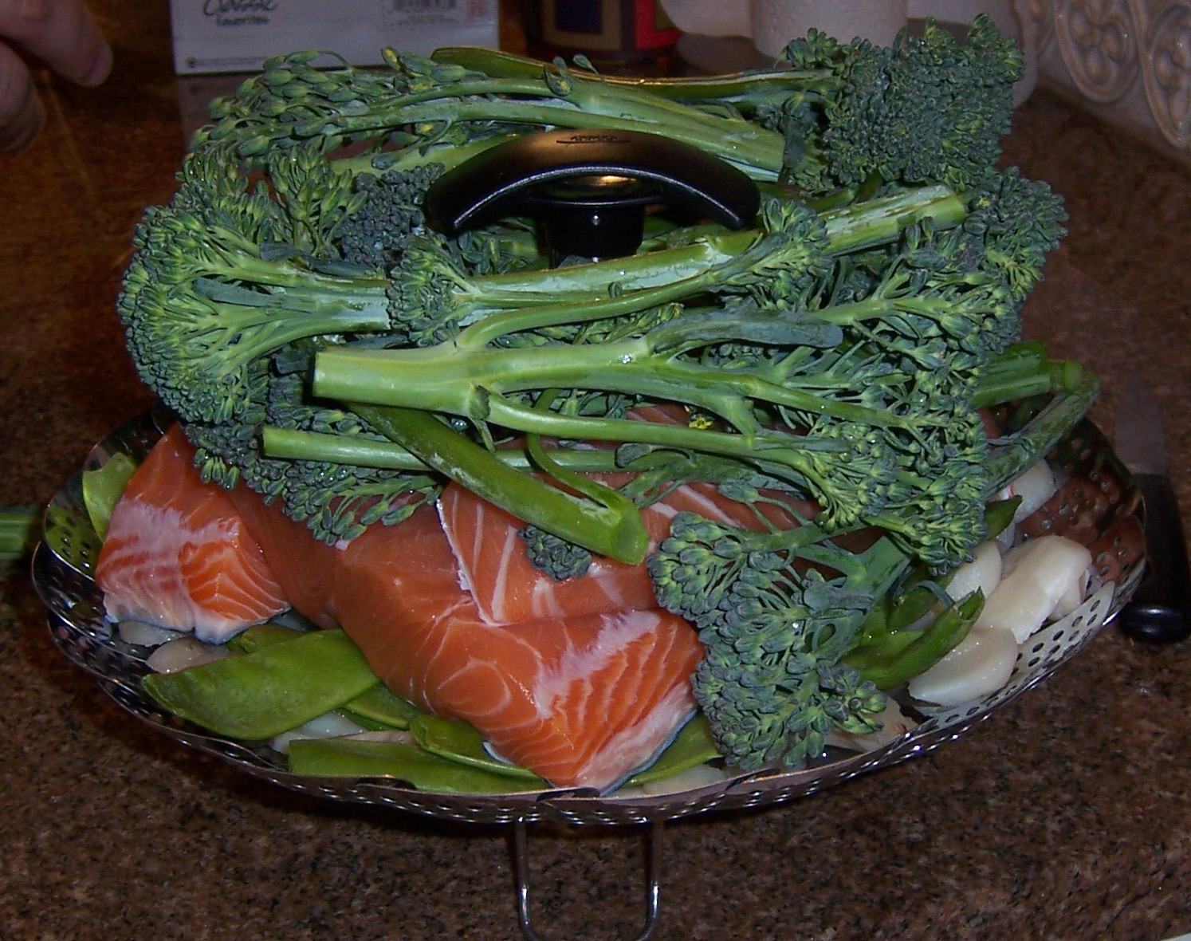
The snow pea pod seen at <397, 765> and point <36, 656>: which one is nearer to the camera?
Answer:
snow pea pod seen at <397, 765>
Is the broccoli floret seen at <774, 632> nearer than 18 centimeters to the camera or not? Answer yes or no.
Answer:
no
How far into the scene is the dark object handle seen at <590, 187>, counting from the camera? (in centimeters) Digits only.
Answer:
42.2
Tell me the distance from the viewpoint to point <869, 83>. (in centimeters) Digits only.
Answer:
46.9
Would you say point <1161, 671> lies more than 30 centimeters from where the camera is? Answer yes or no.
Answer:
yes
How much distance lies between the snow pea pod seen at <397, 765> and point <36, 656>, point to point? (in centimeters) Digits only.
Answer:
19.7
